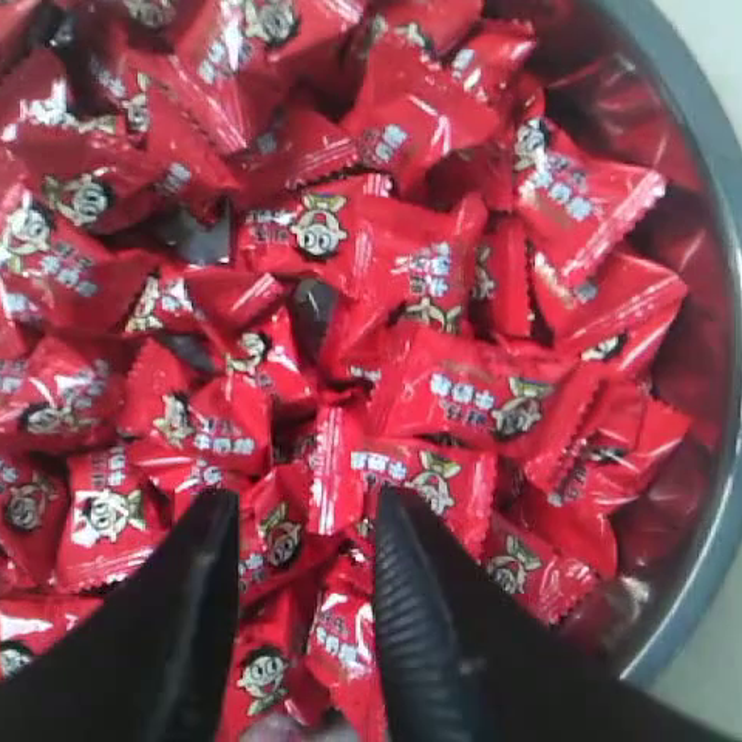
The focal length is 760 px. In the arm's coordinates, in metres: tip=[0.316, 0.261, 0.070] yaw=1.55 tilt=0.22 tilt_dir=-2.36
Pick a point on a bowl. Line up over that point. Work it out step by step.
Bowl: pixel (628, 88)
Spot straight below the gripper: (345, 420)
Error right in the image: about 0.054 m
Error up in the image: about 0.075 m
Image right, in the arm's axes = (cos(yaw), sin(yaw)) = (cos(1.55), sin(1.55)) = (0.021, 1.000)
Image up, in the arm's axes = (-sin(yaw), cos(yaw)) = (-1.000, 0.021)
Move = error right * image right + error up * image up = 0.054 * (0.021, 1.000) + 0.075 * (-1.000, 0.021) = (-0.074, 0.056) m
Target = tip + move = (0.316, 0.261) + (-0.074, 0.056) = (0.242, 0.317) m
Length of the move = sqrt((-0.074)^2 + 0.056^2) = 0.093 m
Already lined up (within 0.02 m)? 0.093 >= 0.02, so no
